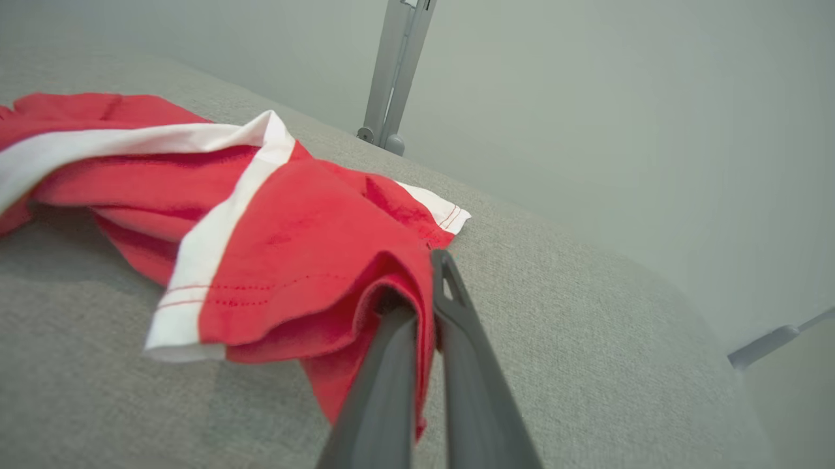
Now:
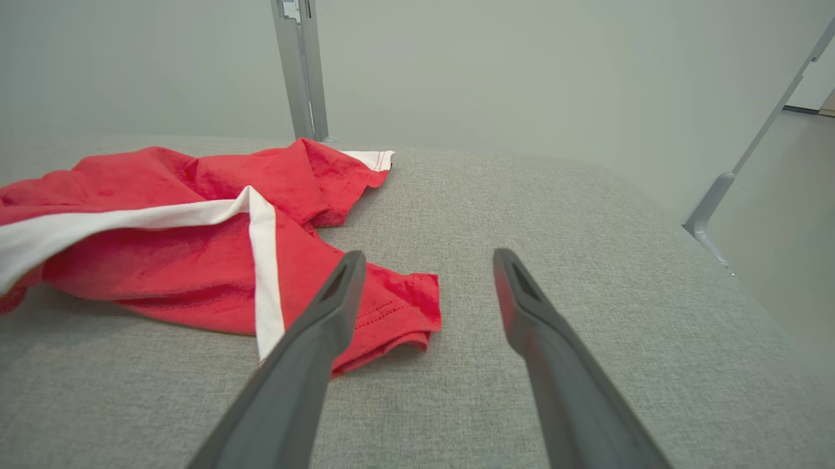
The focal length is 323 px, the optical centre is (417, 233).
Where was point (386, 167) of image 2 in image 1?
[456, 229]
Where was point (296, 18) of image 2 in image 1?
[412, 4]
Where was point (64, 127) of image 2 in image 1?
[144, 27]
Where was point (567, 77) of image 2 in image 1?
[671, 168]
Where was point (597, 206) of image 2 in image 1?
[677, 362]
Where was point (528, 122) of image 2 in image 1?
[608, 197]
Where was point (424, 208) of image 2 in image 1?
[485, 300]
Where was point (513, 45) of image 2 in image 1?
[629, 114]
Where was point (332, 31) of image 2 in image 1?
[443, 30]
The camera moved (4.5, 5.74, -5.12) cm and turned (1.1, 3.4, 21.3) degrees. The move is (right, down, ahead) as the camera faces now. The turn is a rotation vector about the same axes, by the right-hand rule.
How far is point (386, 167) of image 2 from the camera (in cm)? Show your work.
In image 1: (456, 229)
Lens distortion: small
Without the rotation = (456, 229) rotated by (-1.1, -3.4, -21.3) degrees = (434, 225)
Disparity in y = 225 - 167 = 58 px
Pixels from centre = 225 - 233 = -8 px
Depth = (focal length × move down - pixels from centre × move ahead) / disparity = (323 × 5.74 - (-8) × (-5.12)) / 58 = (1854.02 - 40.96) / 58 = 1813.06 / 58 = 31.3 cm
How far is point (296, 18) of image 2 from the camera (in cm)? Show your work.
In image 1: (412, 4)
Lens distortion: small
Without the rotation = (412, 4) rotated by (-1.1, -3.4, -21.3) degrees = (312, 32)
Disparity in x = 312 - 296 = 16 px
Pixels from centre = 312 - 417 = -105 px
Depth = (focal length × move right - pixels from centre × move ahead) / disparity = (323 × 4.5 - (-105) × (-5.12)) / 16 = (1453.5 - 537.6) / 16 = 915.9 / 16 = 57.2 cm
